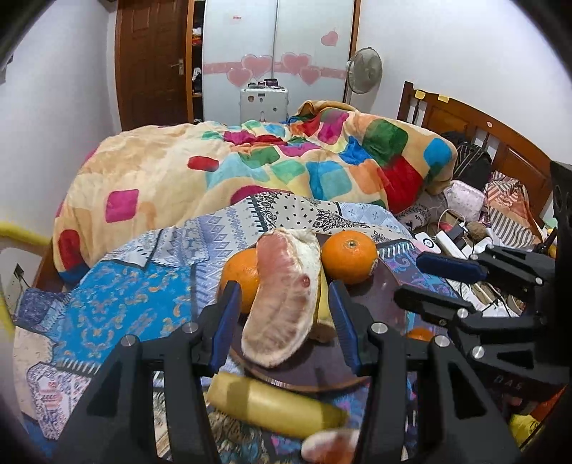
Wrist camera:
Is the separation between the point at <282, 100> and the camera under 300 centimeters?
yes
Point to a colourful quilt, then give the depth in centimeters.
<271, 167>, 55 centimeters
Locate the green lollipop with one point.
This photo doesn't show any green lollipop.
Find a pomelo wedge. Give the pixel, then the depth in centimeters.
<286, 296>, 16 centimeters
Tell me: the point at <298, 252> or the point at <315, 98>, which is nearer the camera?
It's the point at <298, 252>.
